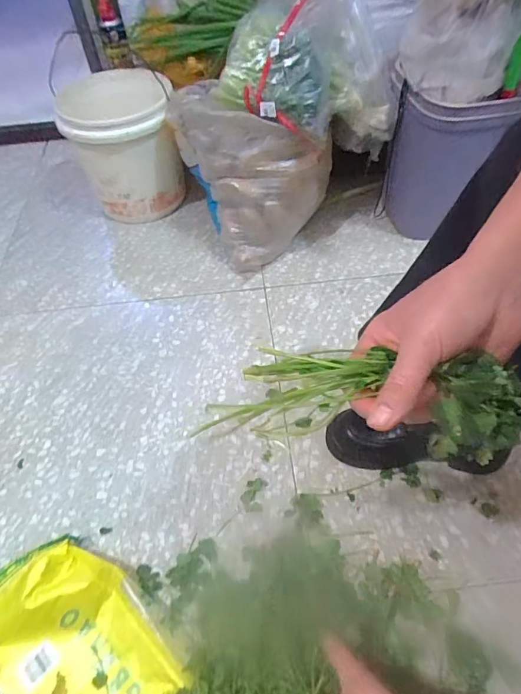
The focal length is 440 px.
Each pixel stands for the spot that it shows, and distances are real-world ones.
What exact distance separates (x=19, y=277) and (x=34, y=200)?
1.274ft

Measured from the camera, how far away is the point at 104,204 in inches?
46.02

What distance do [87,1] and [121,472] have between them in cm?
131.1

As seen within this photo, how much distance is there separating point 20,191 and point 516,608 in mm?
1557

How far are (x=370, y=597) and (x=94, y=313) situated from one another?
749 millimetres

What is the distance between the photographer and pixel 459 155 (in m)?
0.893

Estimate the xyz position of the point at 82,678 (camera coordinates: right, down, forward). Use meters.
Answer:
(-0.221, 0.413, 0.548)

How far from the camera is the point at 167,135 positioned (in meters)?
0.999

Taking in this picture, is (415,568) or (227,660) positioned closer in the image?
(227,660)

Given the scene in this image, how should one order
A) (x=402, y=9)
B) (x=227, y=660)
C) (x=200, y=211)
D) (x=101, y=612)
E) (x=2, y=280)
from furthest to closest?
1. (x=200, y=211)
2. (x=2, y=280)
3. (x=402, y=9)
4. (x=101, y=612)
5. (x=227, y=660)

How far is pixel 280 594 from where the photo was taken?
573 mm

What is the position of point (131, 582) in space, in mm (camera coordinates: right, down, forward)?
(-172, 313, 585)

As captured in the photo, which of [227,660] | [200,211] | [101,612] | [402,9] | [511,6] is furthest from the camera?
[200,211]

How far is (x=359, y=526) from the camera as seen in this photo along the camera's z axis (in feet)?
2.150

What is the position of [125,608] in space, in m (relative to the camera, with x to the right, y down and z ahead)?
(-0.176, 0.343, 0.576)

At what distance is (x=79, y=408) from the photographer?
0.801 metres

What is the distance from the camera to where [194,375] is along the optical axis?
83.4 centimetres

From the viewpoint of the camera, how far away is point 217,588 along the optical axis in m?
0.591

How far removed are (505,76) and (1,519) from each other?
1.096m

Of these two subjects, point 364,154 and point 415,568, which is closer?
point 415,568

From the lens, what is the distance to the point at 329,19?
2.713ft

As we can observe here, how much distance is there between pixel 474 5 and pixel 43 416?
3.266 feet

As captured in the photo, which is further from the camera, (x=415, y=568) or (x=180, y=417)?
(x=180, y=417)
